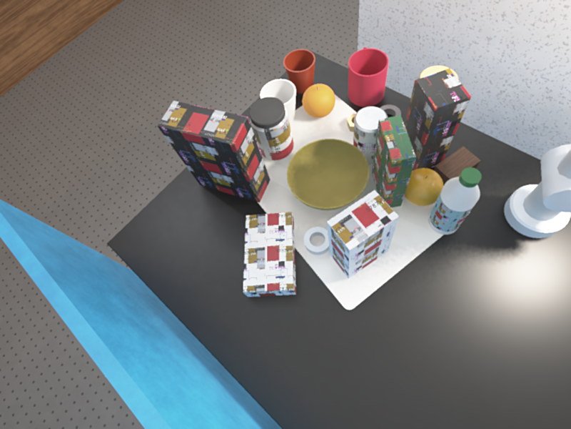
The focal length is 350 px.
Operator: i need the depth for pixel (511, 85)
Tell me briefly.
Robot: Looking through the camera, pixel (511, 85) is about 37.1in away.
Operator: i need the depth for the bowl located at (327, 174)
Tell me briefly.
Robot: Looking through the camera, the bowl located at (327, 174) is about 31.5in away.
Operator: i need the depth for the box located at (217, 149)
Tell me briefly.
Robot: Looking through the camera, the box located at (217, 149) is about 25.3in away.
